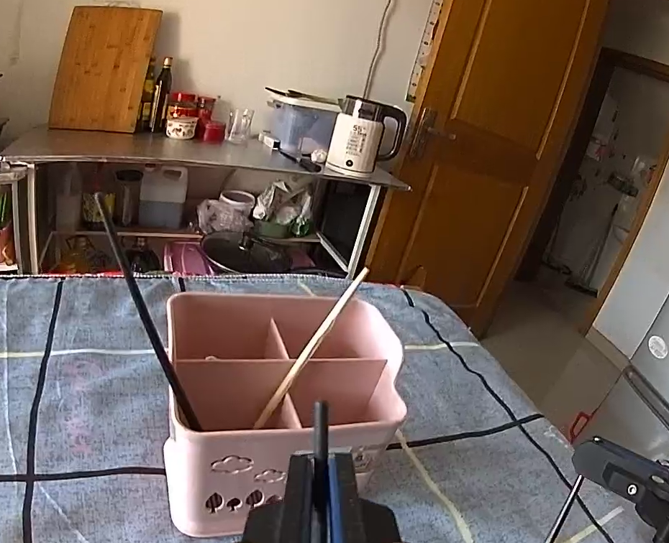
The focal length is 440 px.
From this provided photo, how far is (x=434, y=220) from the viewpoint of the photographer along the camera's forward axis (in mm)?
1653

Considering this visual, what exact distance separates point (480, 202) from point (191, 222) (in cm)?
110.5

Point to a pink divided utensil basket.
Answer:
(285, 427)

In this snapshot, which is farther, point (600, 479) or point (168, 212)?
point (168, 212)

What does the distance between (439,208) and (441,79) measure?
1.618 feet

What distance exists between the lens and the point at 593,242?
3.597 meters

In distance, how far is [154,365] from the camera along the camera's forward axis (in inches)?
15.56

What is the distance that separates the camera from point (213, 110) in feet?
4.861

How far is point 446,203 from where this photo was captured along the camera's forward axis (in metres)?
1.640

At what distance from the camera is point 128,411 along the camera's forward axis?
335 millimetres

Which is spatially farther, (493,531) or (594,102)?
(594,102)

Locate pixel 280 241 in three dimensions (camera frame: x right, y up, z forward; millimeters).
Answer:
(-198, 113, 1649)

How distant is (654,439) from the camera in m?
0.805

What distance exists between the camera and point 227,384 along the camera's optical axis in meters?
0.261

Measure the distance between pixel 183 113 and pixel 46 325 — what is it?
1.141m

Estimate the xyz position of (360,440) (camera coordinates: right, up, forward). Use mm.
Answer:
(17, -105, 262)

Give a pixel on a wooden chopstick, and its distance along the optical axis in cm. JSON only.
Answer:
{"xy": [309, 348], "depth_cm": 27.5}

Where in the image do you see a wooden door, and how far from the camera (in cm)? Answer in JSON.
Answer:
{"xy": [495, 97], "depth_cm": 148.3}

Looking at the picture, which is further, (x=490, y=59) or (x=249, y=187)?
(x=249, y=187)

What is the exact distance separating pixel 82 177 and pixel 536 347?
236.2 cm
